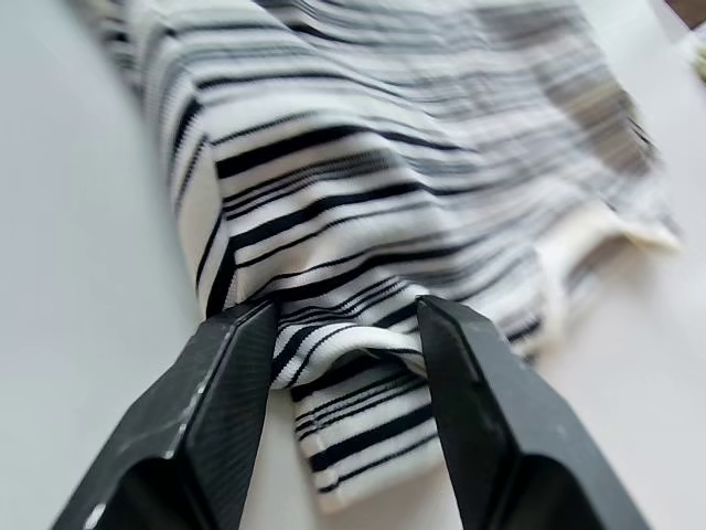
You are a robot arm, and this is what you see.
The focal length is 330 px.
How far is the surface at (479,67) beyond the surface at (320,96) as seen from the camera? 2.8 inches.
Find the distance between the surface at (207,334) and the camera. 2.8 inches.
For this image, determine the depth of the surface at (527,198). 6.1 inches.
